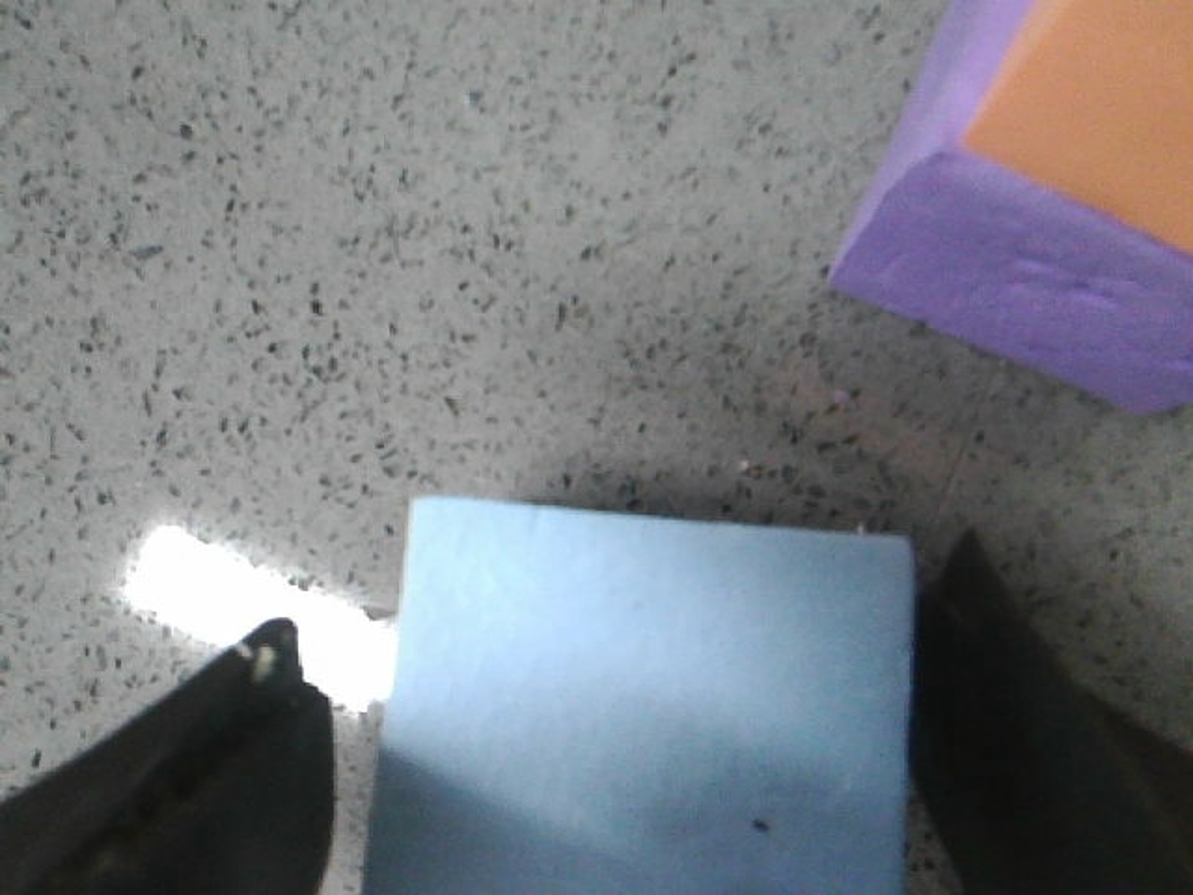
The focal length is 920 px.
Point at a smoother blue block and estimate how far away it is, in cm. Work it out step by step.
Position in the image: (653, 707)
Endpoints: (392, 695), (906, 716)
Span in the image = √((906 − 392)² + (716 − 695)²) = 514 px
Physical span ≈ 5.7 cm
Distance = focal length × physical span ÷ span in the image = 920 × 5.7 ÷ 514 = 10.2 cm
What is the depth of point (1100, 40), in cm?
8.5
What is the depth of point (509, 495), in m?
0.168
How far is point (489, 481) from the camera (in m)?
0.168
